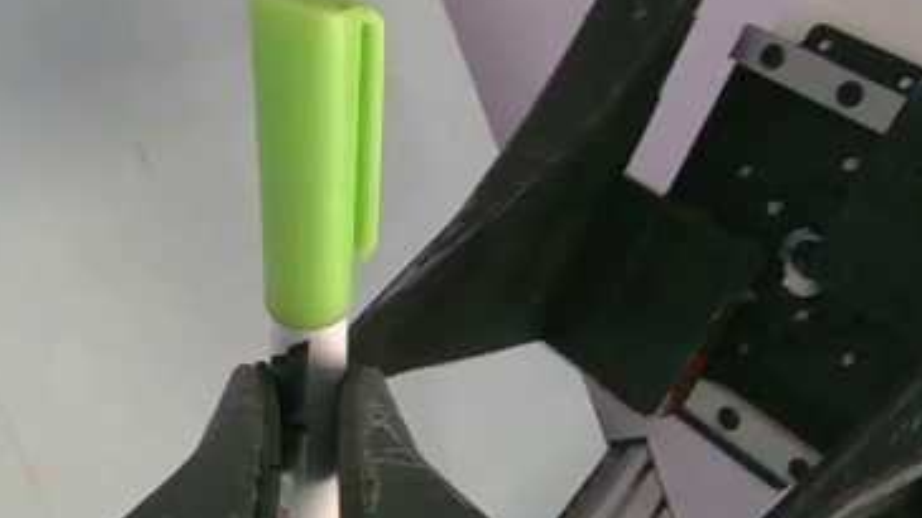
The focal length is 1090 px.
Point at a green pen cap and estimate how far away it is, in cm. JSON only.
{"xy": [311, 29], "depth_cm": 12.0}
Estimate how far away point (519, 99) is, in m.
0.73
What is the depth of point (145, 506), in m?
0.10
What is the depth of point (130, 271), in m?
0.41
